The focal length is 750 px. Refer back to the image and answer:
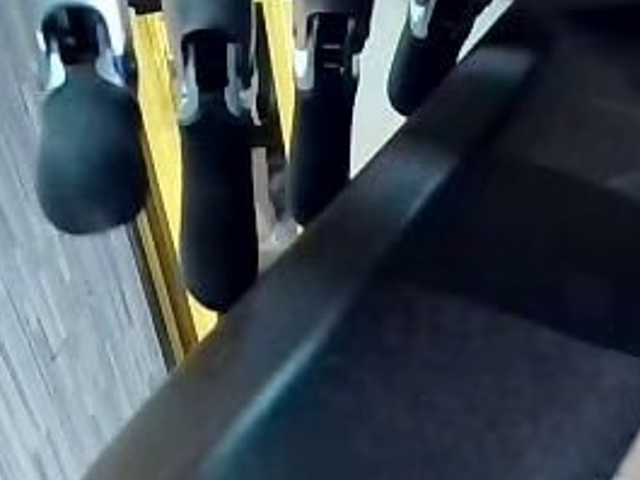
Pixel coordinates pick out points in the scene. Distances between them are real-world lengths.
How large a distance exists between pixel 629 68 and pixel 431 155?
0.034m

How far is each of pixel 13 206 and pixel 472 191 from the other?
1.608 meters

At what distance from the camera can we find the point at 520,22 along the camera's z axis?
125 mm

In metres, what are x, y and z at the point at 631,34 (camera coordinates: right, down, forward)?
(0.029, -0.019, 0.073)

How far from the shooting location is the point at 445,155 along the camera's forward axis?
10.4 cm

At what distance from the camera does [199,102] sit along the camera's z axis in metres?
0.147

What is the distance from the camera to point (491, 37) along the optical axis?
127mm

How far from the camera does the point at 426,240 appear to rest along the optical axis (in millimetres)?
96

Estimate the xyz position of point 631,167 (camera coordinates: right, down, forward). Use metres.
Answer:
(0.042, -0.010, 0.106)

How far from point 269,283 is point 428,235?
0.076 feet

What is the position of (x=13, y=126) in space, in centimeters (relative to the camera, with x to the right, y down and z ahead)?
(-65.7, -24.3, 159.2)

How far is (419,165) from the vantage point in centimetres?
10.5

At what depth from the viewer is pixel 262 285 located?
10.5 centimetres

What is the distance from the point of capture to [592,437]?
9.1 cm

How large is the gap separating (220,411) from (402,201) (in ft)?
0.119

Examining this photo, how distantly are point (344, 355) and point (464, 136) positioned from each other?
0.037m

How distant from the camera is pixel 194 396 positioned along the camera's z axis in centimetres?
9.2

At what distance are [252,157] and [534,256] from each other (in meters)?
0.075
